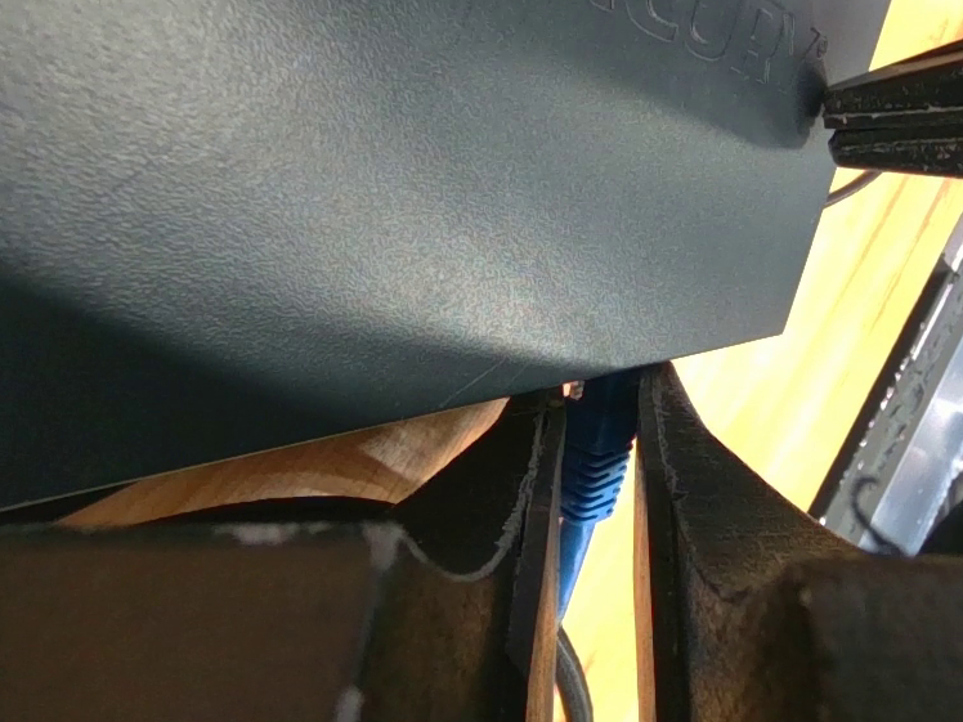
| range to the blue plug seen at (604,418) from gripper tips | 1.7 centimeters |
